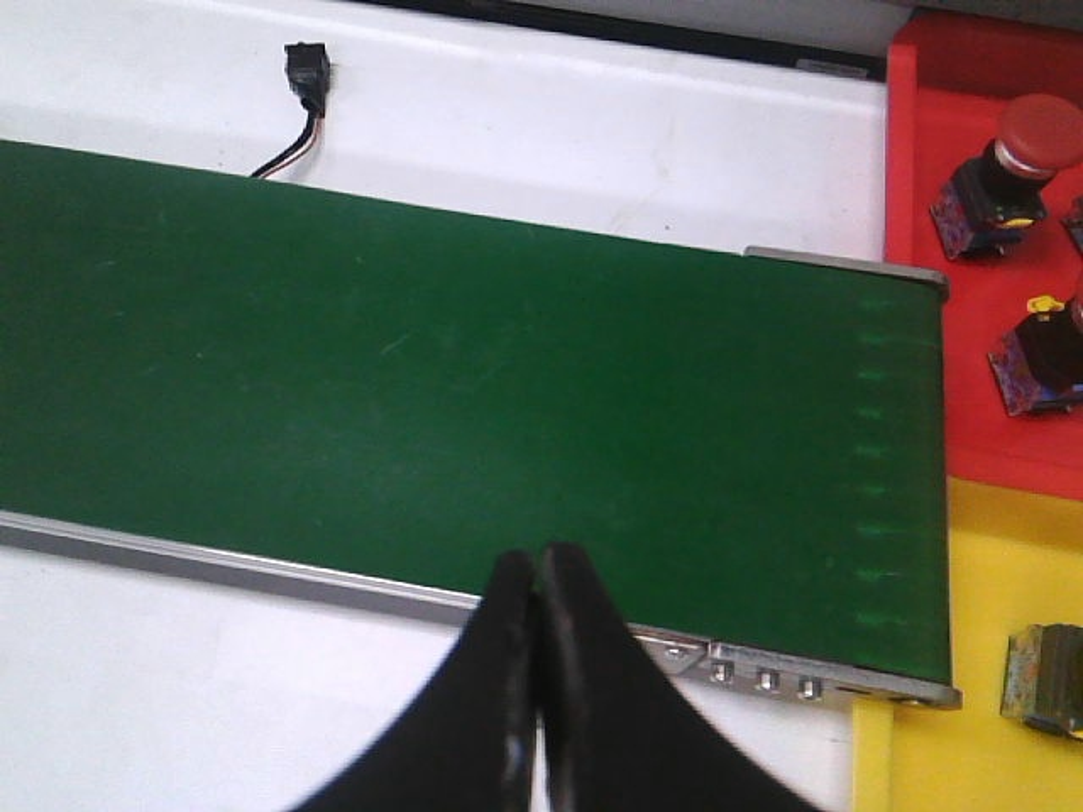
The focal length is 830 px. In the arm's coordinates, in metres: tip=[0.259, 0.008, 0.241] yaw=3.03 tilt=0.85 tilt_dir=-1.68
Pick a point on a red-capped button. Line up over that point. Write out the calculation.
Red-capped button: at (1039, 122)
Where the gripper would land: (559, 736)
Error right in the image ~ 0.201 m
Error up in the image ~ 0.228 m
Image right, in the arm's axes = (cos(yaw), sin(yaw)) = (cos(3.03), sin(3.03)) = (-0.994, 0.111)
Image up, in the arm's axes = (-sin(yaw), cos(yaw)) = (-0.111, -0.994)
Move = error right * image right + error up * image up = 0.201 * (-0.994, 0.111) + 0.228 * (-0.111, -0.994) = (-0.225, -0.204) m
Goal = tip + move = (0.259, 0.008) + (-0.225, -0.204) = (0.034, -0.196) m
Length of the move = sqrt((-0.225)**2 + (-0.204)**2) = 0.304 m
Already lined up (within 0.02 m)? 0.304 >= 0.02, so no
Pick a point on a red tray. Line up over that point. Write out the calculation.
Red tray: at (956, 66)
Where the gripper would land: (559, 736)
Error right in the image ~ 0.212 m
Error up in the image ~ 0.323 m
Image right, in the arm's axes = (cos(yaw), sin(yaw)) = (cos(3.03), sin(3.03)) = (-0.994, 0.111)
Image up, in the arm's axes = (-sin(yaw), cos(yaw)) = (-0.111, -0.994)
Move = error right * image right + error up * image up = 0.212 * (-0.994, 0.111) + 0.323 * (-0.111, -0.994) = (-0.247, -0.298) m
Goal = tip + move = (0.259, 0.008) + (-0.247, -0.298) = (0.012, -0.290) m
Length of the move = sqrt((-0.247)**2 + (-0.298)**2) = 0.387 m
Already lined up (within 0.02 m)? 0.387 >= 0.02, so no
